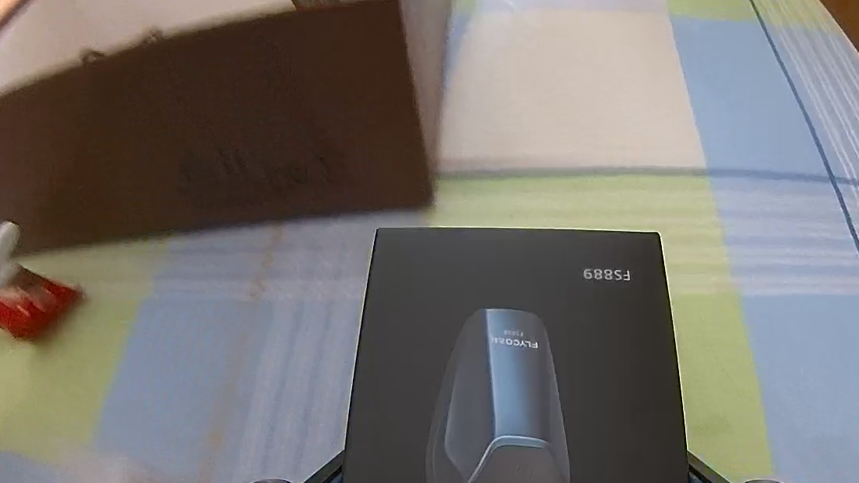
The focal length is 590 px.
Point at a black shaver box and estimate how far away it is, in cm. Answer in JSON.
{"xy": [515, 450], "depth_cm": 11.2}
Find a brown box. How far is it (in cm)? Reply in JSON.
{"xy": [158, 89], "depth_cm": 20.2}
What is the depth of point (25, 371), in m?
0.236
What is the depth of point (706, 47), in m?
0.357
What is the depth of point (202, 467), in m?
0.210
